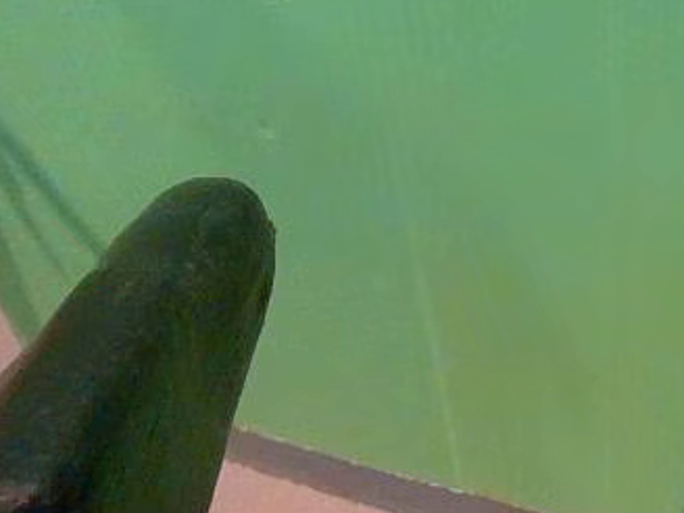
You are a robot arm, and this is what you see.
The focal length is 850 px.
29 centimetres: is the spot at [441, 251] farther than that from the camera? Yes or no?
no
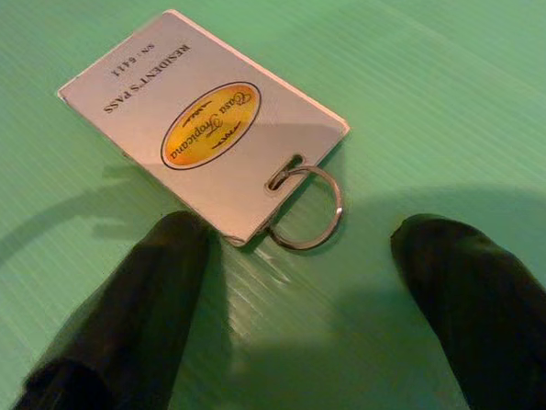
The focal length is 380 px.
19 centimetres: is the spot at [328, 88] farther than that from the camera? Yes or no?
no
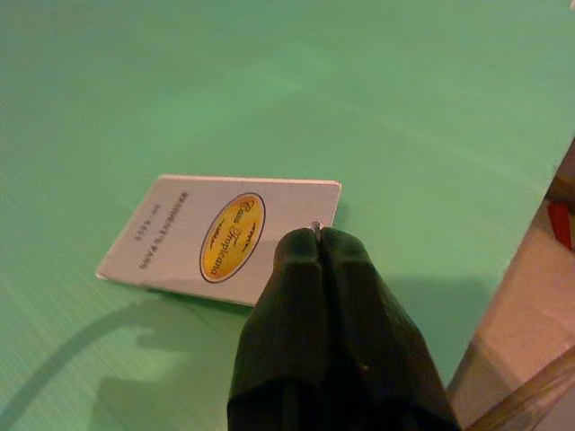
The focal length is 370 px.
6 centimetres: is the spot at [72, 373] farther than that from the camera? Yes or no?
yes
